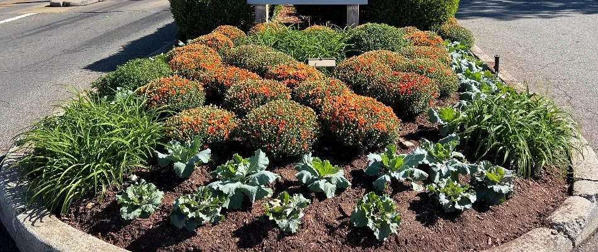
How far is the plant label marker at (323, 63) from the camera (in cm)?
585.9
